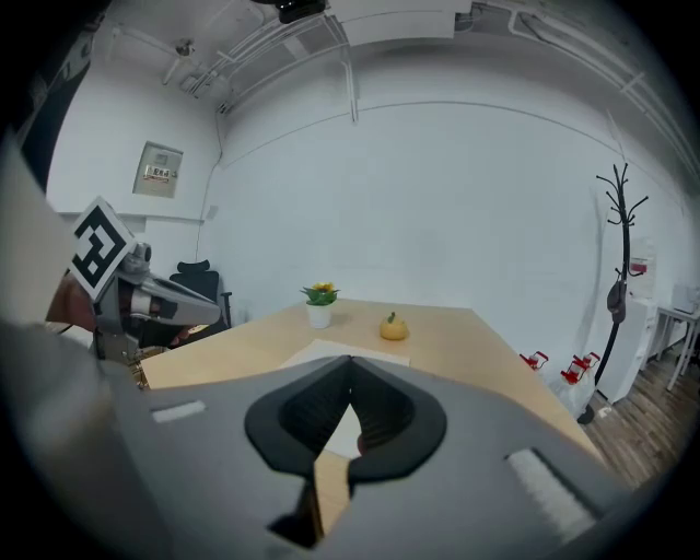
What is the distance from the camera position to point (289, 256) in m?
1.173

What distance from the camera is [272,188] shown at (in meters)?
1.172

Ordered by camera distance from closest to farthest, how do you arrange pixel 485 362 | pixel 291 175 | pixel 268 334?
pixel 485 362
pixel 268 334
pixel 291 175

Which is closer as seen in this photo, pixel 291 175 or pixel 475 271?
pixel 475 271

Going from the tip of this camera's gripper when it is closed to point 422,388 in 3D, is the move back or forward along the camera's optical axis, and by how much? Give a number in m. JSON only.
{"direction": "back", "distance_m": 0.041}

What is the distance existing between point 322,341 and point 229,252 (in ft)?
5.122

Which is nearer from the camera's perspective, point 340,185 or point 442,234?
point 442,234

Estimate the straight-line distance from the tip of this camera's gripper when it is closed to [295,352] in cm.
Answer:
39.8

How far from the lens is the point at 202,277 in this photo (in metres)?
1.322

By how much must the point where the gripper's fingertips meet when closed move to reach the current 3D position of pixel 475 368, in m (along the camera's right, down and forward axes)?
(0.315, 0.180, 0.226)

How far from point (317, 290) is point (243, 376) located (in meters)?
0.389

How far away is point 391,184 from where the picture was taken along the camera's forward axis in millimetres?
878

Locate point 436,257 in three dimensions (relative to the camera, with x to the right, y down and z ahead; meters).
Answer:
(0.450, -0.104, 0.841)

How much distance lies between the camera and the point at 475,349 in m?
0.416

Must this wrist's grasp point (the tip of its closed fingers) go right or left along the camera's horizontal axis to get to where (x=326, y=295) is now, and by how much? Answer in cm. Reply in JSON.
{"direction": "left", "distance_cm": 9.5}

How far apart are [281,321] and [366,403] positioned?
668 mm

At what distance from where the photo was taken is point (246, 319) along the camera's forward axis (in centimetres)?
143.1

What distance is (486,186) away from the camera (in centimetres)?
69.3

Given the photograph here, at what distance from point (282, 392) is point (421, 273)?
91.8cm

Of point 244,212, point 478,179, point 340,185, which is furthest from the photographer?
point 244,212

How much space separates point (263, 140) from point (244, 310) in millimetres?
1654

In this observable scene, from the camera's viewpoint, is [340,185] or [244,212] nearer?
[340,185]

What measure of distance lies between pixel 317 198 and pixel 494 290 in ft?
4.017

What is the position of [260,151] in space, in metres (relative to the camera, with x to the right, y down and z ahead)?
(-0.870, -1.166, 1.195)

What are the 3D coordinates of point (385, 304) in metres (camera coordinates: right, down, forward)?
(0.182, 0.163, 0.942)

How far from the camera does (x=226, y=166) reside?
4.529 feet

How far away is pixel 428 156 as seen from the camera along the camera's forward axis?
0.784 metres
